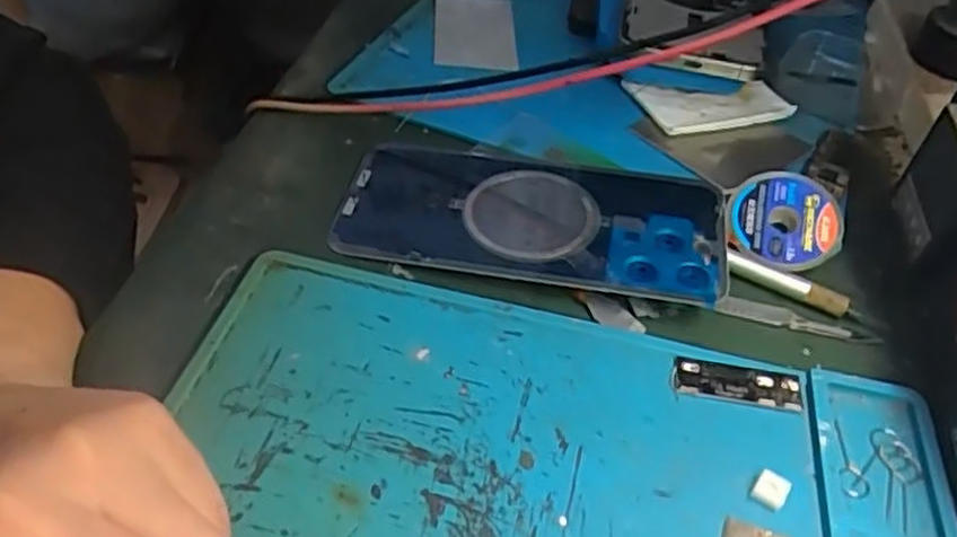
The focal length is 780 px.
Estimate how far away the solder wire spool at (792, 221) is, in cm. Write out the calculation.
Edge pixels: (726, 221), (843, 221)
Actual size ~ 4.9 cm
Size in pixels = 843 - 726 = 117 px
Distance = focal length * actual size / size in pixels = 780 * 4.9 / 117 = 32.7 cm
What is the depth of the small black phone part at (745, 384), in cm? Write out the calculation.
Edge pixels: (673, 373), (801, 394)
Actual size ~ 4.6 cm
Size in pixels = sqrt((801 - 673)**2 + (394 - 373)**2) = 130 px
Distance = focal length * actual size / size in pixels = 780 * 4.6 / 130 = 27.6 cm
